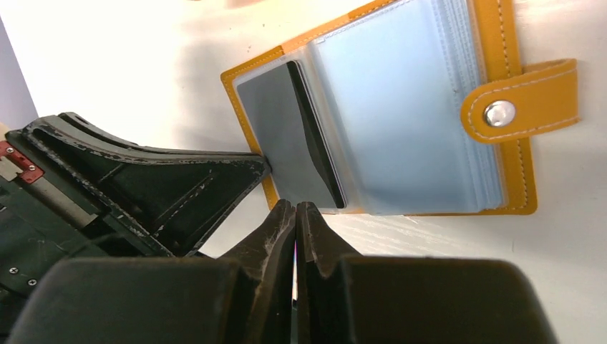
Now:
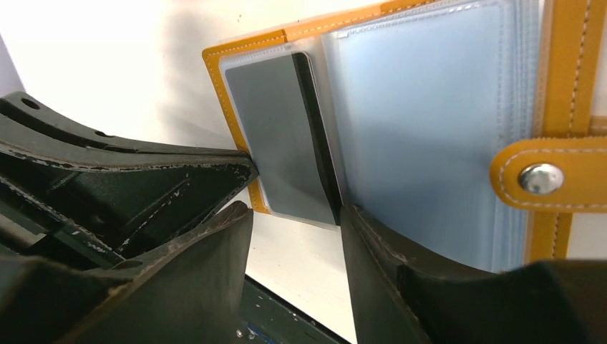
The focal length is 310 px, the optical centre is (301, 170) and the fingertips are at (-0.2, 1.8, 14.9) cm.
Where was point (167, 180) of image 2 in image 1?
[194, 175]
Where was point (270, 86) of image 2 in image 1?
[272, 92]
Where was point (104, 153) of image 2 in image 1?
[142, 152]
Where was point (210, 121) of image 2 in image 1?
[225, 133]
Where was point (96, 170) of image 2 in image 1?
[138, 161]
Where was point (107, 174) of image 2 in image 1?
[146, 167]
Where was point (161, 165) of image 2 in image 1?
[189, 160]
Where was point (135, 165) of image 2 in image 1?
[168, 159]
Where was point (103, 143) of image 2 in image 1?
[140, 148]
